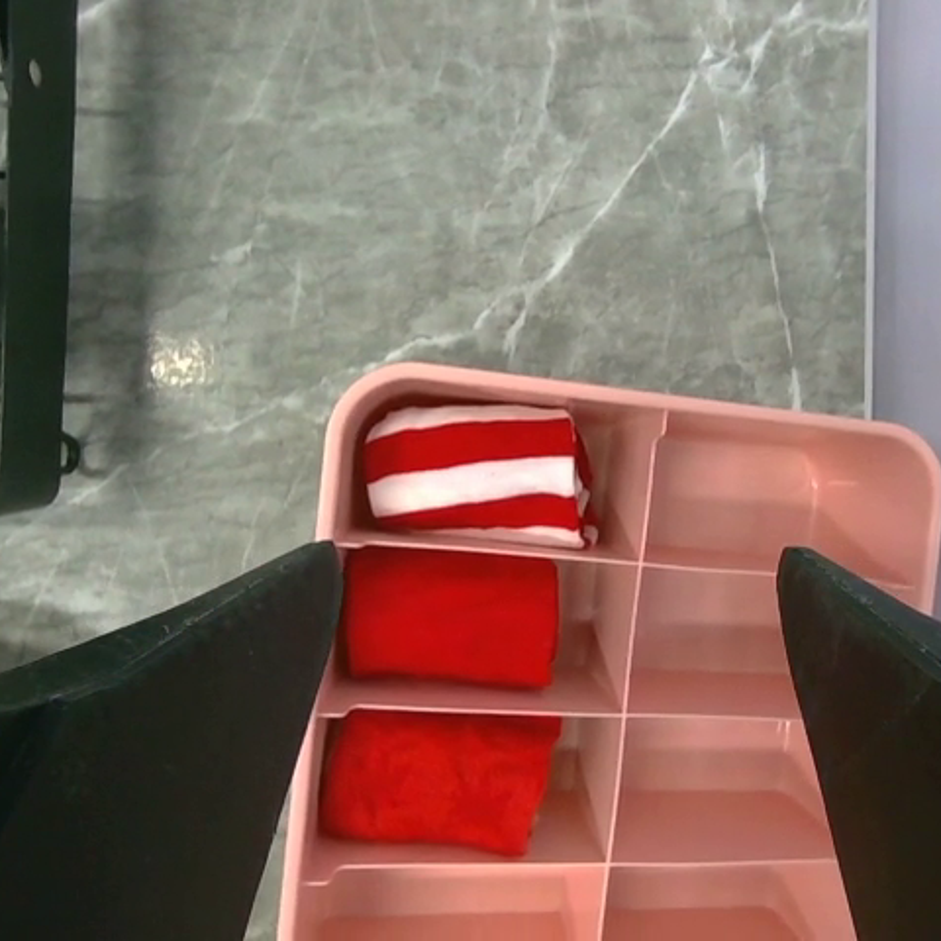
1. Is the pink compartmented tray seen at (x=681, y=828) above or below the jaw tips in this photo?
Below
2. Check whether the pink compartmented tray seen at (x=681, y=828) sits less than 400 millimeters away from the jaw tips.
Yes
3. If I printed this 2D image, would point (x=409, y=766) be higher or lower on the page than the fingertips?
Lower
